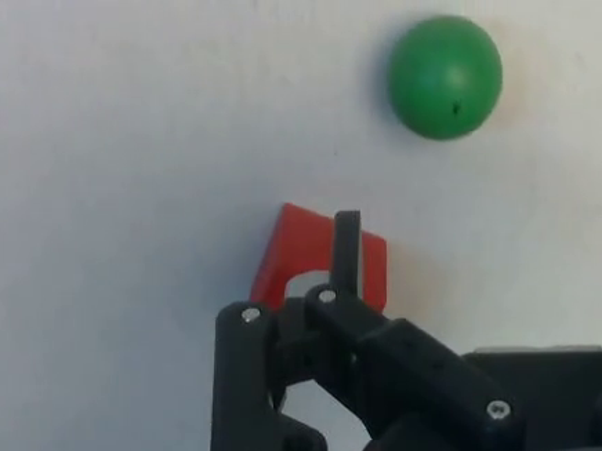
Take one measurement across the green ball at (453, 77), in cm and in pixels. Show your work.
Actual span ≈ 4.3 cm
Edge pixels: (385, 77), (501, 77)
Span in the image = 501 − 385 = 116 px
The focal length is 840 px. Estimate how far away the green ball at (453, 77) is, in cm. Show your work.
Depth = focal length × actual span ÷ span in the image = 840 × 4.3 ÷ 116 = 31.1 cm
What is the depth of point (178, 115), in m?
0.350
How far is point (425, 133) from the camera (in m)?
0.322
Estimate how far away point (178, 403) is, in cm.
45.1
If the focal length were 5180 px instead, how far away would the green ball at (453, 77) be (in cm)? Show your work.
Depth = focal length × actual span ÷ span in the image = 5180 × 4.3 ÷ 116 = 192.0 cm
